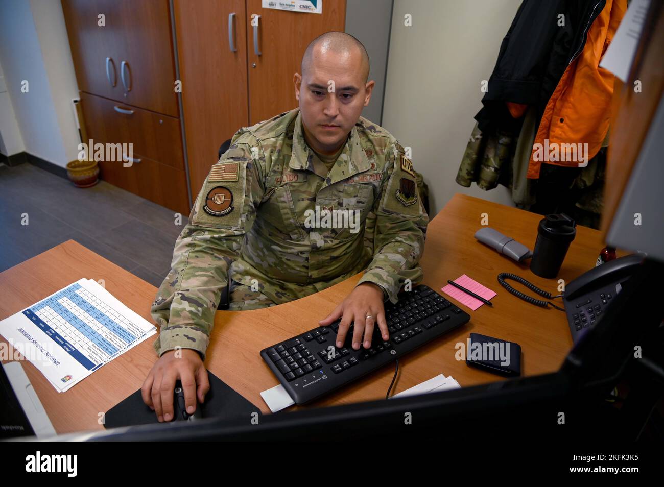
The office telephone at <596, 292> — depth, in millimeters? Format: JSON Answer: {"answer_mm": 1303}
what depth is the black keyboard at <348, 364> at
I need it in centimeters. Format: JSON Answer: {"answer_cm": 112.1}
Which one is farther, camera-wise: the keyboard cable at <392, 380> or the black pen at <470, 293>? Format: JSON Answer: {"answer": "black pen"}
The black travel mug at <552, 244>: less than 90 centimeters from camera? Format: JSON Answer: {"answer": false}
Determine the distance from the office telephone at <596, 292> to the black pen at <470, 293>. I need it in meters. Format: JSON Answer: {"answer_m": 0.276}
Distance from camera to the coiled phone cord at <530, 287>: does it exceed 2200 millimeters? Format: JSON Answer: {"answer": false}
